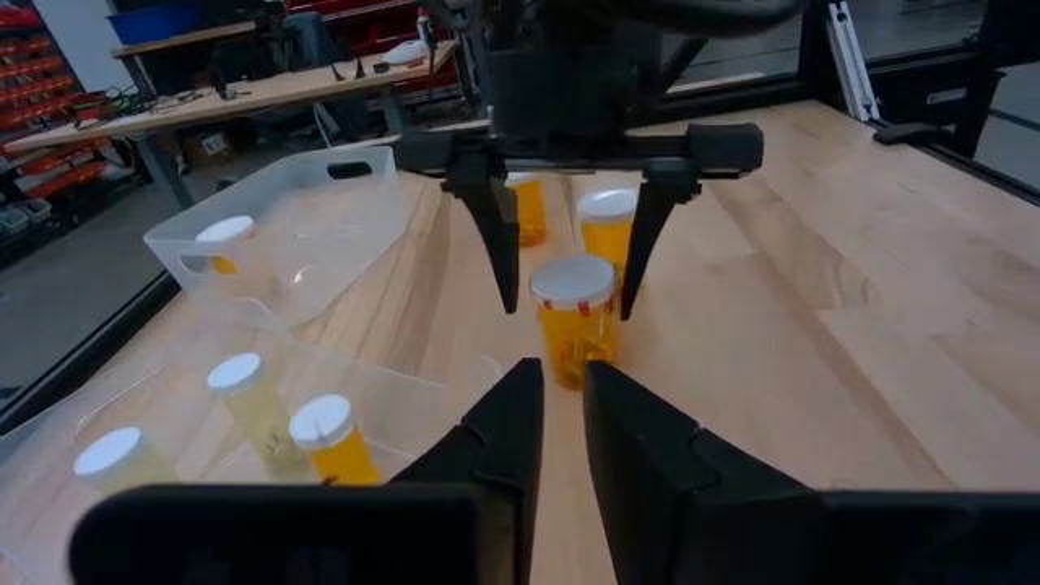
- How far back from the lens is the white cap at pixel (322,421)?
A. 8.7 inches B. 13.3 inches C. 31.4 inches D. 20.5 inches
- A
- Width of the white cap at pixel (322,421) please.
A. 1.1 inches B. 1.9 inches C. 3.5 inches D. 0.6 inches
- A
